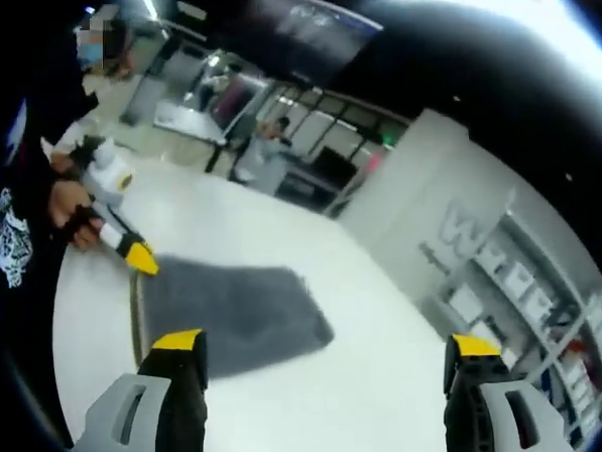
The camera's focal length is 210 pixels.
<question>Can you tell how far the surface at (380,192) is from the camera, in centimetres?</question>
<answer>approx. 265.3cm</answer>
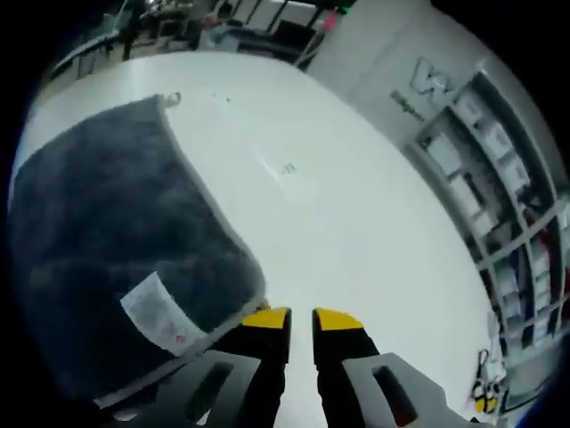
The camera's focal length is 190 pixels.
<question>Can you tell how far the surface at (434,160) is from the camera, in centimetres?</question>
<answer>approx. 145.8cm</answer>
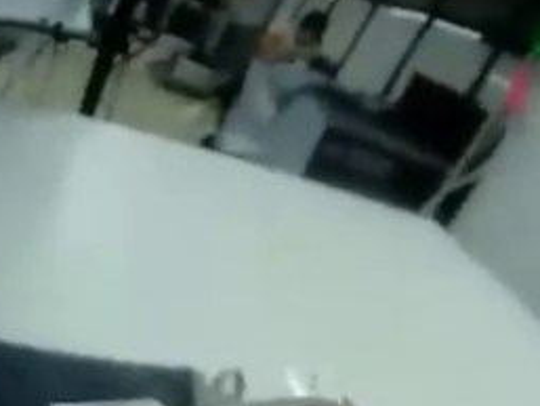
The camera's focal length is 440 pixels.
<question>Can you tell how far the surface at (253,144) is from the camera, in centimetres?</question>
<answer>approx. 257.8cm</answer>
